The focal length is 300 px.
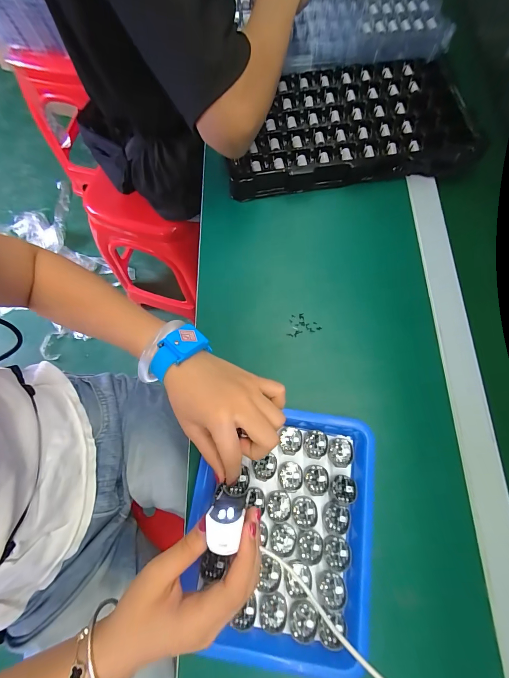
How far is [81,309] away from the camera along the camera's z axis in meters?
0.30

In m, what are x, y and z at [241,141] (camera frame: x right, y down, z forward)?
(-0.014, -0.221, 0.337)

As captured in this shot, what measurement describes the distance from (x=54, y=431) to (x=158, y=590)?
0.22 meters

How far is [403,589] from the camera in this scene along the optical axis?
0.965 feet

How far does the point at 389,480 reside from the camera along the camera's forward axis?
339 millimetres

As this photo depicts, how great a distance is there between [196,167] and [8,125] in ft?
4.47

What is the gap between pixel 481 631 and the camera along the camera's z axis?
0.27 meters

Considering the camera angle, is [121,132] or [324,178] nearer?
[324,178]

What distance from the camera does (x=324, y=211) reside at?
0.42 m

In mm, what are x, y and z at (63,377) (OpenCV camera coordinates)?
(-248, 50, 391)

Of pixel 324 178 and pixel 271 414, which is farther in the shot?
pixel 324 178

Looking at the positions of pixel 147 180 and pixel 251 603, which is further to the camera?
pixel 147 180

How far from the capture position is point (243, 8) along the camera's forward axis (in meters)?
0.47

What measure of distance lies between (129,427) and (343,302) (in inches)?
13.29

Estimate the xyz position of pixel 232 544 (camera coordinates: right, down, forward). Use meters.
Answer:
(-0.015, 0.143, 0.210)

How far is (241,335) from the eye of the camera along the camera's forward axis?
1.244 ft

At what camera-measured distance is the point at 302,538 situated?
29.8cm

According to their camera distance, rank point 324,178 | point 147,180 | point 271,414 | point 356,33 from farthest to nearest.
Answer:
point 147,180
point 356,33
point 324,178
point 271,414

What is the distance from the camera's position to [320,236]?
41.3cm

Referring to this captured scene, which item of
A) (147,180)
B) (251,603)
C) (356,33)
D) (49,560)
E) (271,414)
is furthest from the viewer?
(147,180)

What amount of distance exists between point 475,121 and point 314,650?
2.165 ft

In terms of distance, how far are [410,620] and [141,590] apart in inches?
9.73

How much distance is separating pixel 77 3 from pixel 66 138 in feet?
2.81
